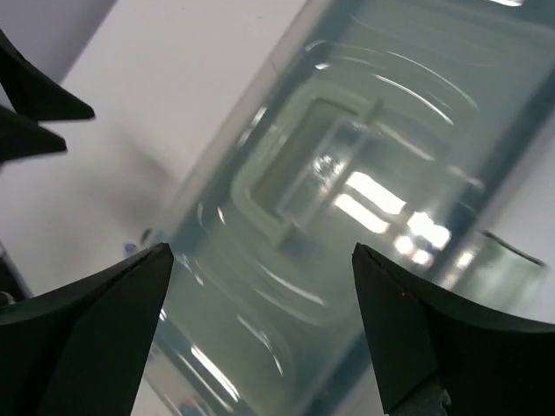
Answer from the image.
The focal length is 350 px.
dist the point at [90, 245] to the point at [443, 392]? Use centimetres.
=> Roughly 62 cm
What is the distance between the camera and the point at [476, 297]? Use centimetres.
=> Roughly 28 cm
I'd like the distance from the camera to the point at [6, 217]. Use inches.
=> Roughly 27 in
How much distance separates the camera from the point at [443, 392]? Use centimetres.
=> Roughly 7 cm
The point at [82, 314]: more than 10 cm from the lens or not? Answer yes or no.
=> No
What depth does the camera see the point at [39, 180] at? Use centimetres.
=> Roughly 67 cm
